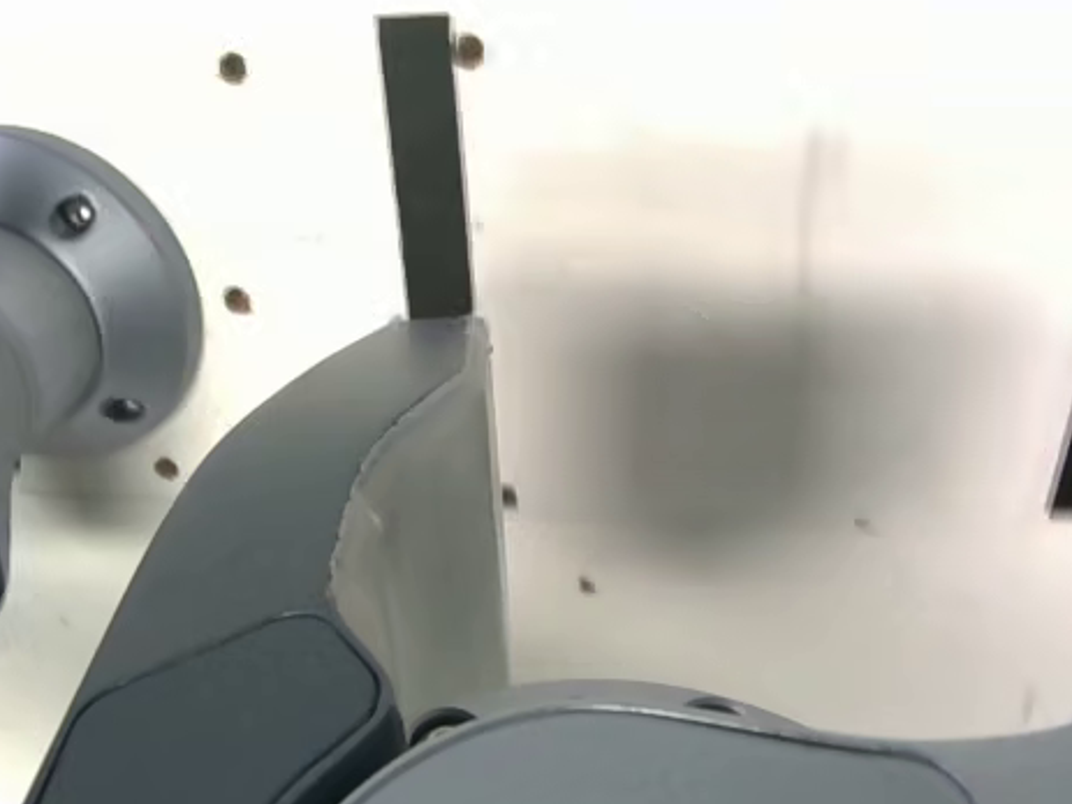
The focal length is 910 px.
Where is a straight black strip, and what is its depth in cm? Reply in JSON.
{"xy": [415, 42], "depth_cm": 23.2}
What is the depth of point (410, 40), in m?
0.232
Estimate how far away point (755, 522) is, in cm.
28.4
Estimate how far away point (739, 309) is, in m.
0.253
